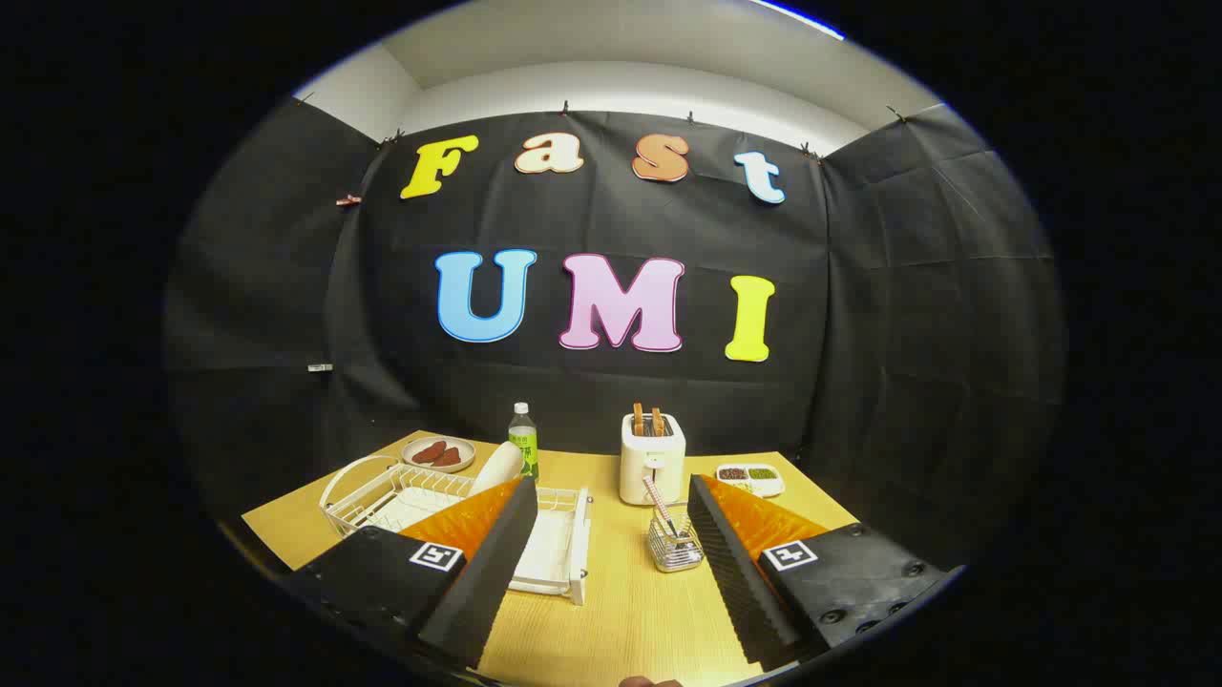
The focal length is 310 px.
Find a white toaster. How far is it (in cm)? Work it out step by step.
Position in the image: (651, 454)
Opposite edges: (621, 459), (684, 459)
Apparent span = 684 - 621 = 63 px
Actual span ~ 11.4 cm
Distance from the camera = focal length * actual span / apparent span = 310 * 11.4 / 63 = 56.1 cm
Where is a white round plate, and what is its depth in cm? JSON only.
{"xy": [426, 442], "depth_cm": 71.7}
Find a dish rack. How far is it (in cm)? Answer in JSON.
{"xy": [409, 492], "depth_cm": 47.1}
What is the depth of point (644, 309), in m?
0.87
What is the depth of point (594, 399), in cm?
88.5
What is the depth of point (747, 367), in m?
0.92
